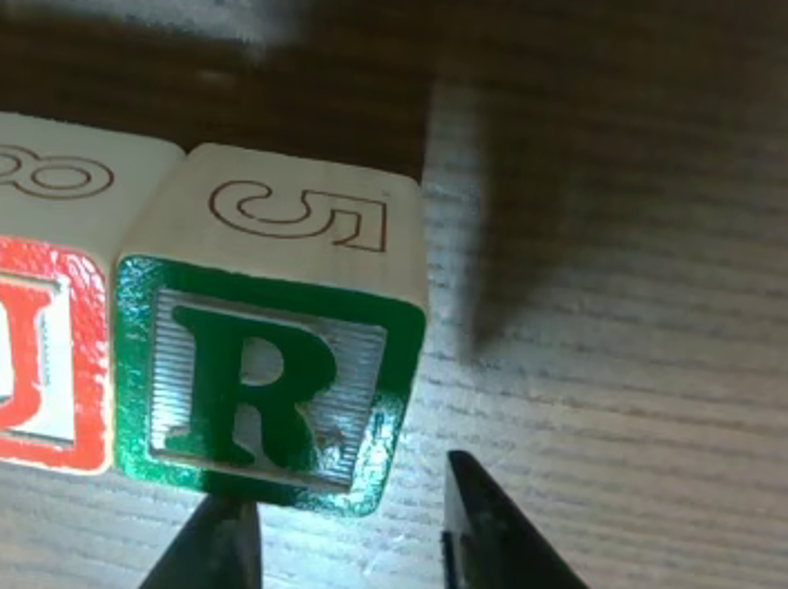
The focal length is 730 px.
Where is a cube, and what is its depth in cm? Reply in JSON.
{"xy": [271, 306], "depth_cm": 6.9}
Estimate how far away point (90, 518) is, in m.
0.130
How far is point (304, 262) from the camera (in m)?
0.071
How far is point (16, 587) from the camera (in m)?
0.142
